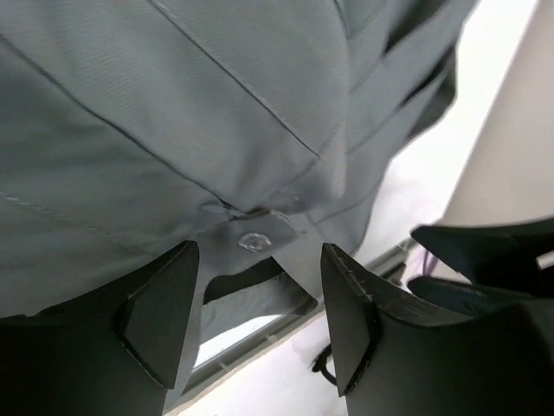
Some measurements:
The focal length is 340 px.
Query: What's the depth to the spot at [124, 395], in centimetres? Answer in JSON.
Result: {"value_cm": 7.8}
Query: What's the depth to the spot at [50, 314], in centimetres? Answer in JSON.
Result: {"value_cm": 7.2}
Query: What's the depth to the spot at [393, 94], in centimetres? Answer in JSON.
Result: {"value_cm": 21.8}
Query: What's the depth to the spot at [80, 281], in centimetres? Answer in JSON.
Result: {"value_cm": 14.7}
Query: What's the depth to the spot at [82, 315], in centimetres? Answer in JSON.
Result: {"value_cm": 7.1}
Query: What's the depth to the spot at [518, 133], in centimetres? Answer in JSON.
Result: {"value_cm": 57.4}
